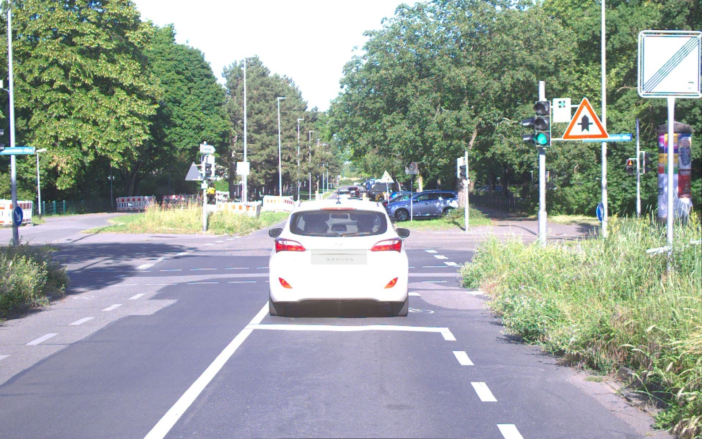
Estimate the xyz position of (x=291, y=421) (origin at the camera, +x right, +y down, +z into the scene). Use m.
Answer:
(-0.40, 1.44, 8.78)

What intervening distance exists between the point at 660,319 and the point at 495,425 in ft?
6.60

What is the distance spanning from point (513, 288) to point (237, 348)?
5.46 m

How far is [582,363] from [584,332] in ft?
1.62

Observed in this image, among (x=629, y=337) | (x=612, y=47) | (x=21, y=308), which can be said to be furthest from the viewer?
(x=612, y=47)

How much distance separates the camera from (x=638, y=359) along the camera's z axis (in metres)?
10.6

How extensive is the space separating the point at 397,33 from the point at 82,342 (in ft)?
143

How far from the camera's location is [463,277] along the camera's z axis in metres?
23.6

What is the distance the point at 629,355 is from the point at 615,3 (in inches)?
2244

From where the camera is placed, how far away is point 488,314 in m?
16.7

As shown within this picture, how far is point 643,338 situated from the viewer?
34.5ft

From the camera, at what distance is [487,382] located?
35.1ft

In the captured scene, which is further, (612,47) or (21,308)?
(612,47)

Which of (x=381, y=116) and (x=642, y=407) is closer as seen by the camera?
(x=642, y=407)

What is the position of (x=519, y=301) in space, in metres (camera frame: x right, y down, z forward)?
(1.96, 0.98, 14.35)

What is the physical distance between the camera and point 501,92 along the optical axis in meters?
58.8

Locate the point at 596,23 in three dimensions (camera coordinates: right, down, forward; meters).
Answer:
(12.13, -9.31, 61.31)

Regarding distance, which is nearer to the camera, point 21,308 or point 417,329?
point 417,329

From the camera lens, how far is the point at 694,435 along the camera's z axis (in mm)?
7838

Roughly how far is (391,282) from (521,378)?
428 centimetres

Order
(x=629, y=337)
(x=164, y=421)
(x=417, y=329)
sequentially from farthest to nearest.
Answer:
(x=417, y=329)
(x=629, y=337)
(x=164, y=421)

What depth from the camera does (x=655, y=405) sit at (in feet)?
30.6

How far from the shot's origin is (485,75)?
54676mm
